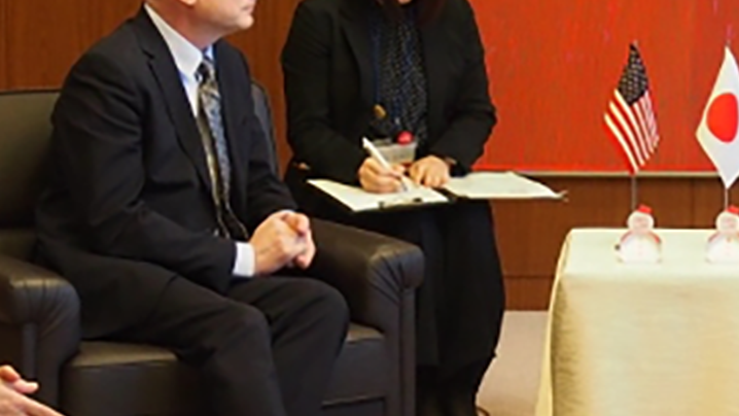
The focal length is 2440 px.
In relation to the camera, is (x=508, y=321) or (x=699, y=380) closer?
(x=699, y=380)

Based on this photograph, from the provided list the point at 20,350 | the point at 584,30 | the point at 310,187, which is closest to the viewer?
the point at 20,350

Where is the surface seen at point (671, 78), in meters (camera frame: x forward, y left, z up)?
(7.42, -0.92, 0.40)

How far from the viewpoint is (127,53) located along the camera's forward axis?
5151 millimetres

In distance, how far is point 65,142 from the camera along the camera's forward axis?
5.15 metres

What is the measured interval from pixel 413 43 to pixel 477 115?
245 millimetres

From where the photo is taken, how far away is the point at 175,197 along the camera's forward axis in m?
5.21

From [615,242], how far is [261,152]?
86cm

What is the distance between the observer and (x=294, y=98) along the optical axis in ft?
19.9

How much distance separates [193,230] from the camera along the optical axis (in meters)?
5.20

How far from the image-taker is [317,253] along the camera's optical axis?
17.8ft

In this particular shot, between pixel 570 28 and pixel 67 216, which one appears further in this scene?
pixel 570 28

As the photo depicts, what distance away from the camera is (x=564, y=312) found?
536cm

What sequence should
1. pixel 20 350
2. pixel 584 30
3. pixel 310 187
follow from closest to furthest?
1. pixel 20 350
2. pixel 310 187
3. pixel 584 30

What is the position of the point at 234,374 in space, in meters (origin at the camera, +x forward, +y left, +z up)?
(4.82, 0.27, -0.33)

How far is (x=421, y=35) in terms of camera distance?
6099 millimetres

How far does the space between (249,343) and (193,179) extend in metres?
0.51

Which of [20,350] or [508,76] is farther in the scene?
[508,76]

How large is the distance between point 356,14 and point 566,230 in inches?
71.2

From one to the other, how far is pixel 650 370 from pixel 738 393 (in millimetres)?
199

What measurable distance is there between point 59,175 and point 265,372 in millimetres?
711

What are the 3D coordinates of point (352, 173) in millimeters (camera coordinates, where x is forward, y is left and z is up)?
(5919, 40, 82)

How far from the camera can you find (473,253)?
6.00m
